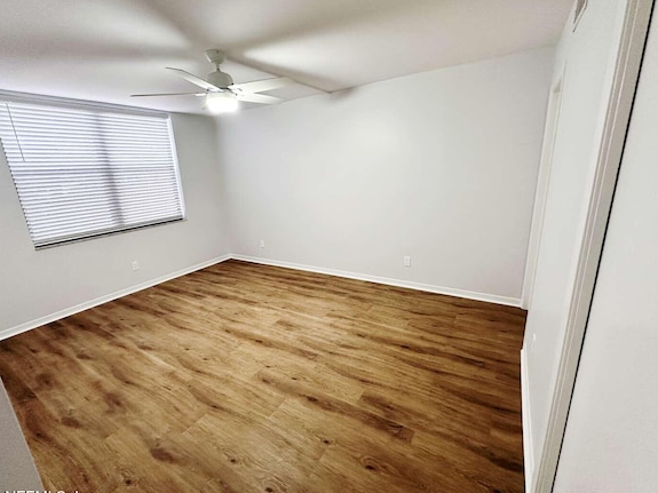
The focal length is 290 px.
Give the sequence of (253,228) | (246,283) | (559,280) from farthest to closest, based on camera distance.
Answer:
(253,228) > (246,283) > (559,280)

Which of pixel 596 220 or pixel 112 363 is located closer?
pixel 596 220

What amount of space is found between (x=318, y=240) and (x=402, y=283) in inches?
51.2

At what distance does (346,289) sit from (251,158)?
8.12 feet

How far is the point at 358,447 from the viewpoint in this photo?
5.06 ft

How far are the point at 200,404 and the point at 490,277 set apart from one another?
2.92m

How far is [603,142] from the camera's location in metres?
0.83

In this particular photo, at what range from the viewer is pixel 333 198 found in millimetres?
3816

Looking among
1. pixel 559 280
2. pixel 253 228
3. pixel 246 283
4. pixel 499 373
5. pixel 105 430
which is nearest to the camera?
pixel 559 280

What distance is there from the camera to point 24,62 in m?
1.97

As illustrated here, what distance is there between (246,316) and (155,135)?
9.50 feet

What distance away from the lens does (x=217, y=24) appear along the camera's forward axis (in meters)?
1.68

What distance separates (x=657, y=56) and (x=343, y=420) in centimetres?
191

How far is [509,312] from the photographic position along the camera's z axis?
2902 mm

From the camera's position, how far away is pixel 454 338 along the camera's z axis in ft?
8.21

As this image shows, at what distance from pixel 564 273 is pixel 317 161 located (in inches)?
122

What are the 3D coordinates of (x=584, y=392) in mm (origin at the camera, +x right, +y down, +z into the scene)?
(788, 455, 918)

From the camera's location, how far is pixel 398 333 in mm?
2602

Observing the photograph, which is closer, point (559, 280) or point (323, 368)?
point (559, 280)

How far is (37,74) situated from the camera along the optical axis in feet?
7.31

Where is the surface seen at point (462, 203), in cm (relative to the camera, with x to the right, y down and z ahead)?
(138, -45, 303)

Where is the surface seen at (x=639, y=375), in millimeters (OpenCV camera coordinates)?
(633, 265, 611)
